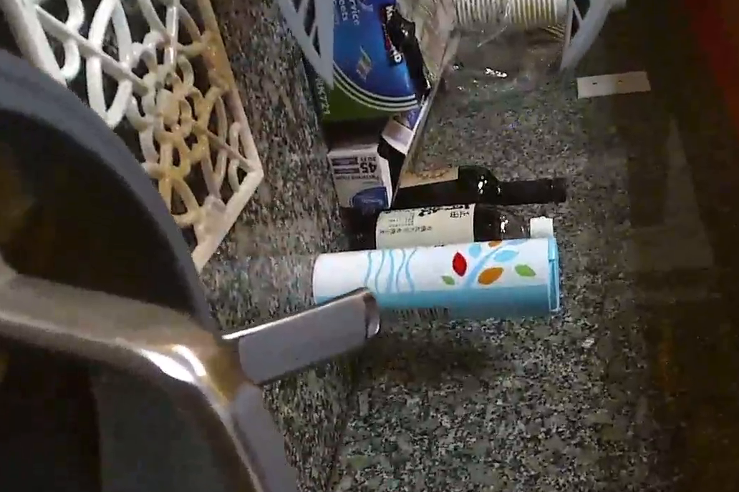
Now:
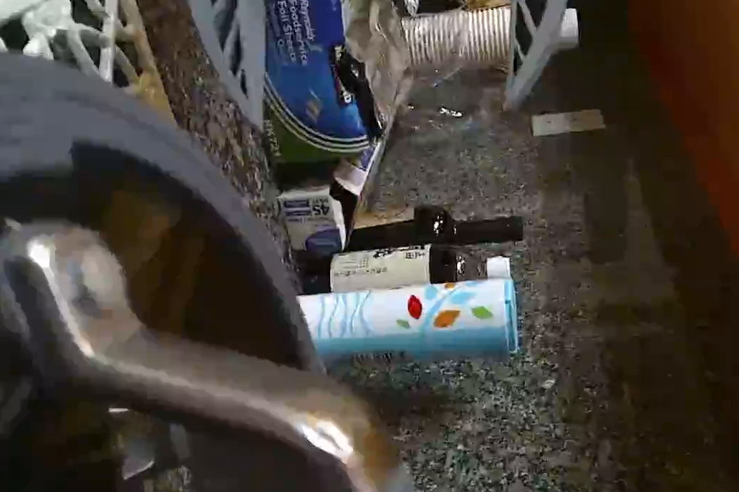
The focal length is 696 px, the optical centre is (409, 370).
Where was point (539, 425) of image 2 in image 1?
[577, 383]
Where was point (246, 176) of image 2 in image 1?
[297, 134]
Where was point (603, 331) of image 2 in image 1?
[642, 293]
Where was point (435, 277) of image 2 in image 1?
[478, 236]
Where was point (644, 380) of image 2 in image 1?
[682, 341]
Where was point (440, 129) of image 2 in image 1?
[484, 90]
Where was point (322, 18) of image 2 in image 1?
out of view
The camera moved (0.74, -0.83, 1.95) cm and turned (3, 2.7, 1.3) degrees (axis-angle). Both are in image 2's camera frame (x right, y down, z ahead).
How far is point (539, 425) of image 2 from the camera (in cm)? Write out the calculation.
In image 1: (577, 383)
Lens distortion: small
With the camera's turn undone = (577, 383) rotated by (-3, -2.7, -1.3) degrees = (544, 416)
Shift in y = 416 - 425 = -9 px, too small to triangulate
Depth: about 64.4 cm
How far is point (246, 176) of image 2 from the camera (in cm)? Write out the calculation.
In image 1: (297, 134)
Lens distortion: small
With the camera's turn undone = (297, 134) rotated by (-3, -2.7, -1.3) degrees = (260, 175)
Shift in x = 260 - 246 = 14 px
Pixels from centre = 260 - 409 = -149 px
Depth = (focal length * move right - pixels from centre * move ahead) / shift = (696 * 0.74 - (-149) * 1.95) / 14 = (515.04 - (-290.55)) / 14 = 805.59 / 14 = 57.5 cm
